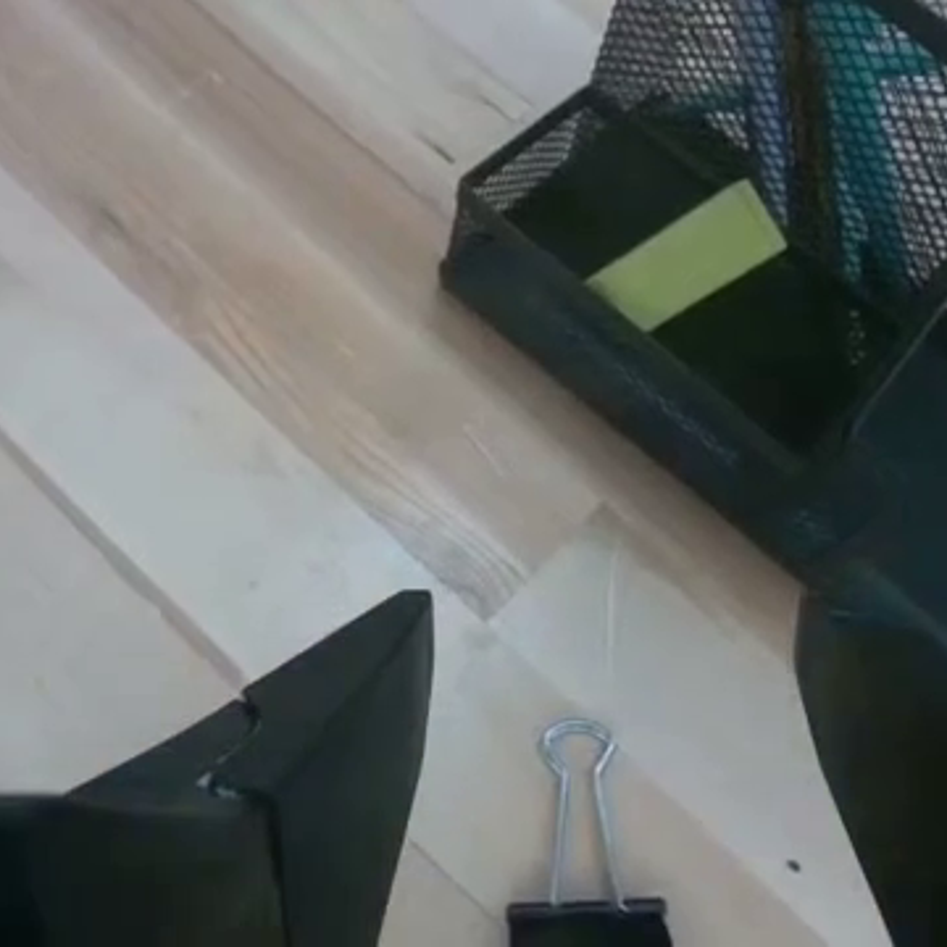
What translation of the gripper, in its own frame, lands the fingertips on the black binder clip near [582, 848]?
Left: 0.001 m / down: 0.082 m / forward: 0.046 m
